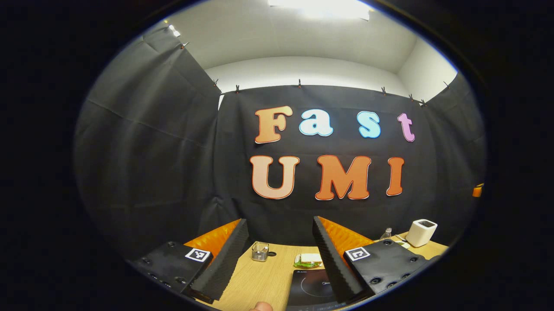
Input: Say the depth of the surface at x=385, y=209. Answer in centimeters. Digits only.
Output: 67.6
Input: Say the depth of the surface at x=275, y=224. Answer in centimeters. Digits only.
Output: 85.3
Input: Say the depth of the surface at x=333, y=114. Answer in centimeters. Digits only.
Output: 97.1
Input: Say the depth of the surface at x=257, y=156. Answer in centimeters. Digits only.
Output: 100.4
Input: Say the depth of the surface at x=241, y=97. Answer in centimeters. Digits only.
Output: 124.2
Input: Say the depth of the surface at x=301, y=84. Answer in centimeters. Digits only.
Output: 121.7
